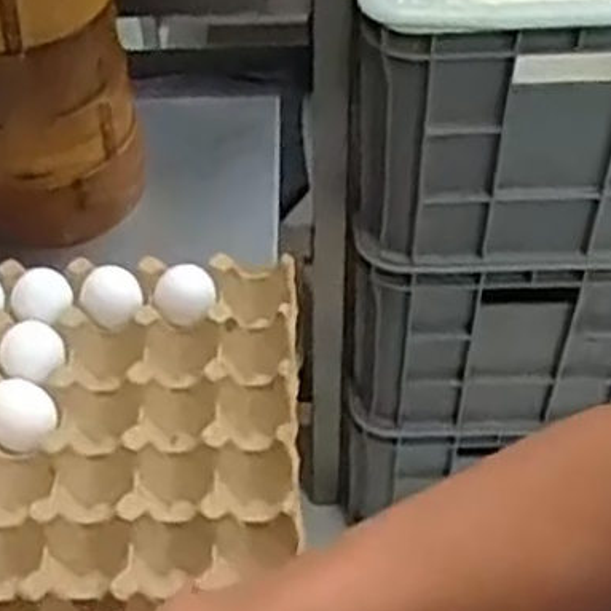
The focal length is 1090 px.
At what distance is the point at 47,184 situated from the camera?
2.523 feet

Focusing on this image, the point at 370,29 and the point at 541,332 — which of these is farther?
the point at 541,332

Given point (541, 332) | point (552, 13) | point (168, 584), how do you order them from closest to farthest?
point (168, 584)
point (552, 13)
point (541, 332)

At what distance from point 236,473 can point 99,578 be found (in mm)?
102

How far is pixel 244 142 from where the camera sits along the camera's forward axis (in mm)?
943

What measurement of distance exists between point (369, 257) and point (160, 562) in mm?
579

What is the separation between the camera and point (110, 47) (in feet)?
2.541

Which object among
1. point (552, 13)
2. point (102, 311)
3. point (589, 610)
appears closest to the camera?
point (589, 610)

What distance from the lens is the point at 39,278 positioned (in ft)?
2.365

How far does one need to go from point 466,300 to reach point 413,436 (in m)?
0.238

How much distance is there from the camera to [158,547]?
622 mm

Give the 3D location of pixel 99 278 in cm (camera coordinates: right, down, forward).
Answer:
(-13.8, -1.8, 72.8)

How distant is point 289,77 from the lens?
1.427 meters

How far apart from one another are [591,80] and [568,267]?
9.00 inches

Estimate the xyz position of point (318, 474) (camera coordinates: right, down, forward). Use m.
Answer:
(0.017, 0.237, 1.538)

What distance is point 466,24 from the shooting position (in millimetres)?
926

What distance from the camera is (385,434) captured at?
1.345 metres

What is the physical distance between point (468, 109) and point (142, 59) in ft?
1.906

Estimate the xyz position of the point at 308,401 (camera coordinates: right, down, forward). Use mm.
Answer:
(4, 125, 1433)

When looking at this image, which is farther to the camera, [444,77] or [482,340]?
[482,340]

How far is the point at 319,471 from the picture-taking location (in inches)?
60.45

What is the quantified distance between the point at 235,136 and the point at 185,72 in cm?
52.3

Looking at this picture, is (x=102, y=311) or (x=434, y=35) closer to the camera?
(x=102, y=311)
